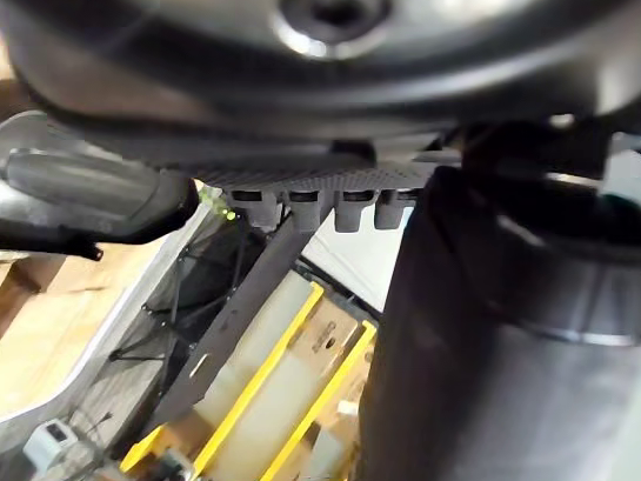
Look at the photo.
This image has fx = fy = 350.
The image puts the spot at pixel (385, 409) at a depth of 6.9 centimetres.
Seen from the camera, the spot at pixel (111, 117) lies at a depth of 5.2 centimetres.
Of the spot at pixel (393, 288) and the spot at pixel (535, 387), the one with the larger depth is the spot at pixel (393, 288).
The camera is separated from the spot at pixel (527, 178) by 5.3 centimetres.
